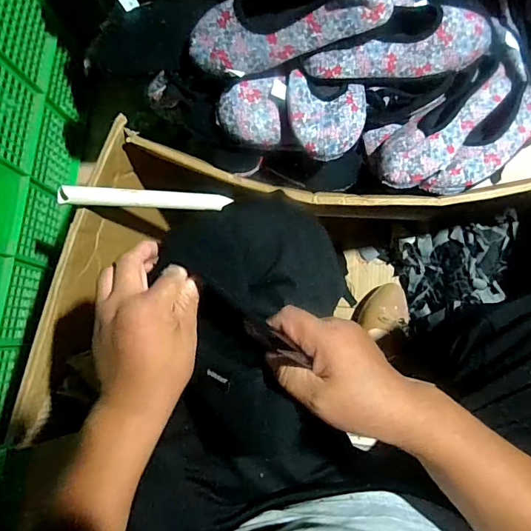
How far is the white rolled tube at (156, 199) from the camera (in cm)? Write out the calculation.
Edges: (56, 195), (232, 202)
Physical span ≈ 23.9 cm
Apparent span = √((232 - 56)² + (202 - 195)²) = 176 px
Focal length ≈ 430 px
Depth = focal length · physical span / apparent span = 430 · 23.9 / 176 = 58.4 cm
